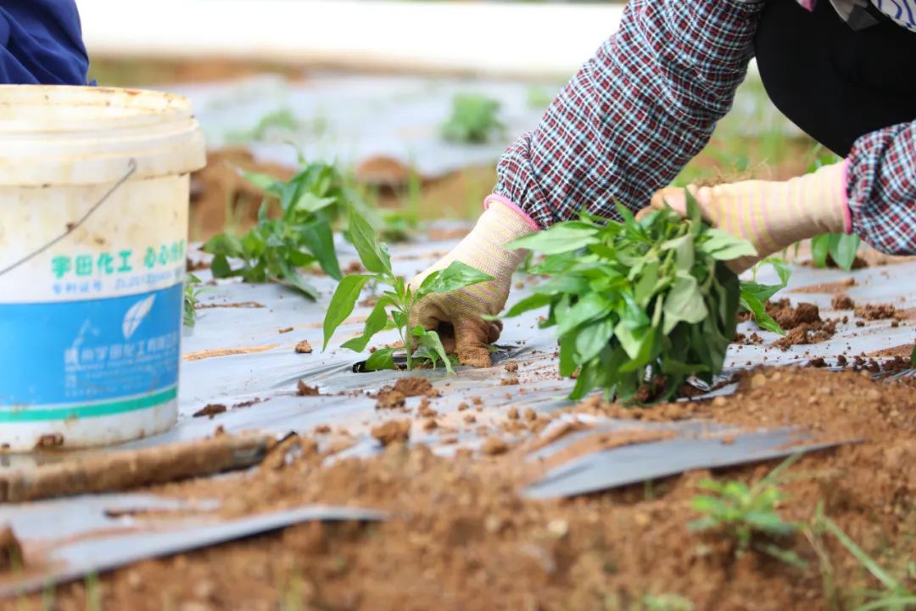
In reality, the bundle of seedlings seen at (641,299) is 0.26 metres wide.
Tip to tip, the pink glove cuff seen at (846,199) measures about 0.08 metres.
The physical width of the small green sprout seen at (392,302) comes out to 0.19 metres.
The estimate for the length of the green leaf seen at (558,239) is 0.10 metres.
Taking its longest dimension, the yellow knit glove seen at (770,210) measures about 0.21 metres.
